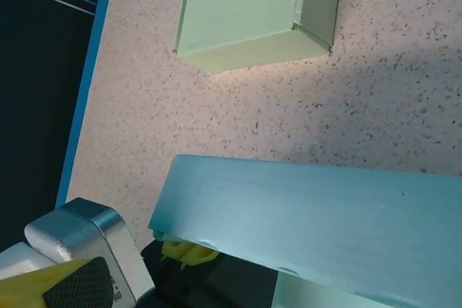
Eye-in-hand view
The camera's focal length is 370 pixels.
Q1. Test item: indicate whether the pale green box at (260, 2) is located left or right of the gripper. Answer in JSON.
A1. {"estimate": "left"}

Q2. Along the direction of approach, how far does the pale green box at (260, 2) lie ahead of the tips in metres? Answer in JSON.
A2. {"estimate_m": 0.221}

Q3. From the camera's perspective on the wrist, up or down to point at the pale green box at (260, 2)? Answer in JSON.
A3. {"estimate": "up"}

